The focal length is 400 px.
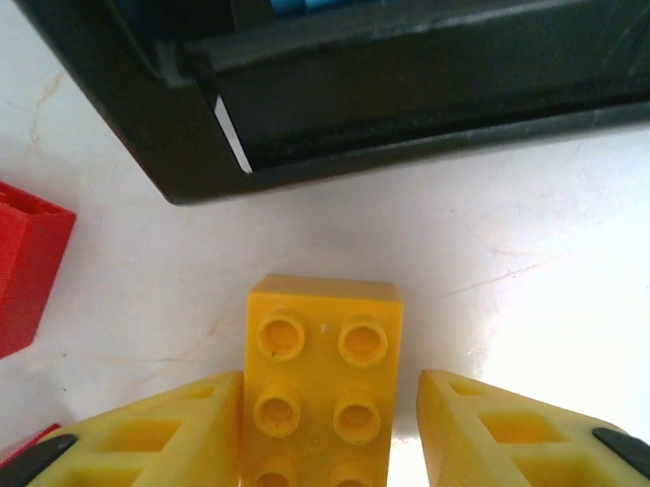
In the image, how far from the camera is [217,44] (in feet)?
0.171

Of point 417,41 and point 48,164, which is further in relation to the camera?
point 48,164

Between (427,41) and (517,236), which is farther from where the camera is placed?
(517,236)

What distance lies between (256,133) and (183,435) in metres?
0.050

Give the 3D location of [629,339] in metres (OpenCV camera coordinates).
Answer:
(0.075, 0.024, 0.098)

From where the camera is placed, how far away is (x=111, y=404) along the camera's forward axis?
4.17 inches

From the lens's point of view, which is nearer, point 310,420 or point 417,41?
point 417,41

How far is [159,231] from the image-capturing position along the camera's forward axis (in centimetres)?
10.1

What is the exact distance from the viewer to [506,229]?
0.097 m

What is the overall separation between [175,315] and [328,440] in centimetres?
5.0

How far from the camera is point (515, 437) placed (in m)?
0.072

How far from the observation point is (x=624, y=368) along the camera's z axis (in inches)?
3.90

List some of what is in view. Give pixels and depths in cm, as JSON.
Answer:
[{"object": "yellow lego", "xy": [323, 376], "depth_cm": 8.0}]

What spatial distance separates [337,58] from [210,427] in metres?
0.064

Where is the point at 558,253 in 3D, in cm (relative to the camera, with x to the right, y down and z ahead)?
(5.7, 0.2, 9.7)

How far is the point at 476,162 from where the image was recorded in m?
0.096

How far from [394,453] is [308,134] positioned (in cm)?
8.6

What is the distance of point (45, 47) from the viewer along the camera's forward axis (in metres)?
0.097
